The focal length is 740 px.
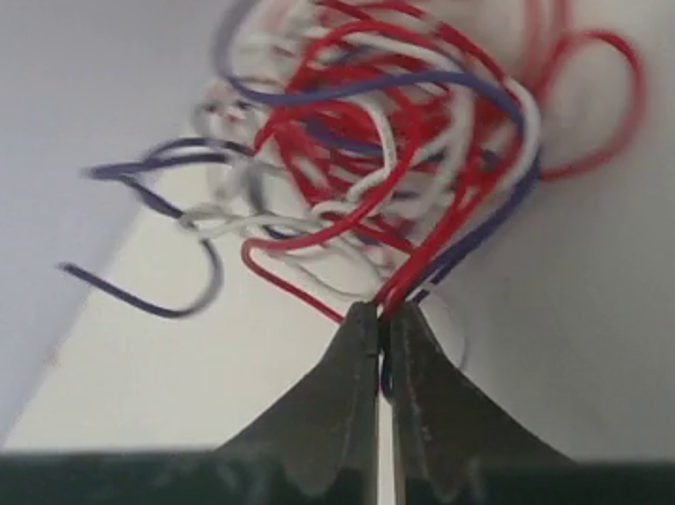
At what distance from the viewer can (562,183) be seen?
0.14 meters

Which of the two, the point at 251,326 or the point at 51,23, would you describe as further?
the point at 251,326

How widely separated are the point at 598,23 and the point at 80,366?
0.815ft

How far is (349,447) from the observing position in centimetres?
7.7

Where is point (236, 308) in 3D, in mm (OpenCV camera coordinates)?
(-30, 17, 225)

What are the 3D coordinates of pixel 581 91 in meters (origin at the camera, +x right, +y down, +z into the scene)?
(0.047, -0.031, 0.137)

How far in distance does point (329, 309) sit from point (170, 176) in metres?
0.08

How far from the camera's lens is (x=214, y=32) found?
0.20 meters

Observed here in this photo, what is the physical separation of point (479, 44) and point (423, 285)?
0.06 meters

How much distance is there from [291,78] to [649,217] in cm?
8.5

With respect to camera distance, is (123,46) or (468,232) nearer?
(468,232)

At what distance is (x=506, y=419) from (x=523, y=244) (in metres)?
0.07

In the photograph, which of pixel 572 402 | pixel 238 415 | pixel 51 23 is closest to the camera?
pixel 572 402

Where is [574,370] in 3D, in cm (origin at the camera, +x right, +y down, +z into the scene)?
(4.8, 2.4, 14.7)

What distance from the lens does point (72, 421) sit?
32.0 centimetres

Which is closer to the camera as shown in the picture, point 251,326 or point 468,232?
point 468,232

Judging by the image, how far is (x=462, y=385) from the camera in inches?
3.84

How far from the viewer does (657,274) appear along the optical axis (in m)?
0.13

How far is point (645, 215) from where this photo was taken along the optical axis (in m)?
0.13

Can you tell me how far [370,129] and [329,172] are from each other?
15 millimetres

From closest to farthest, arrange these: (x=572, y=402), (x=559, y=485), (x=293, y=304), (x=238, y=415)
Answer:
(x=559, y=485), (x=572, y=402), (x=293, y=304), (x=238, y=415)

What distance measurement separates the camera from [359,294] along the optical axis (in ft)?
0.60

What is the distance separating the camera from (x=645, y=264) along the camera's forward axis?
133 mm
